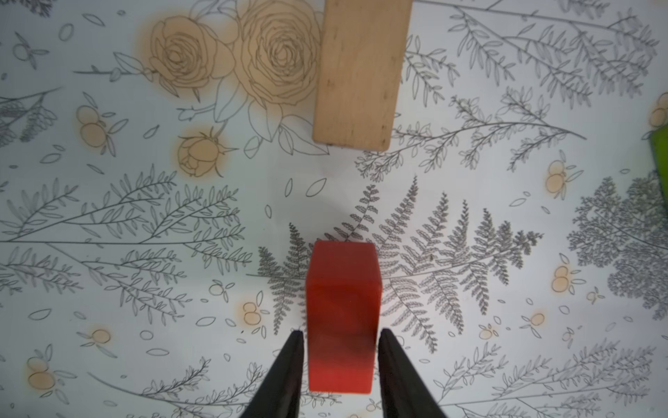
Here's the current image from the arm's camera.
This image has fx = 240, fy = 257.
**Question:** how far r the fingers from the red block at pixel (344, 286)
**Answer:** My estimate: 2.6 cm.

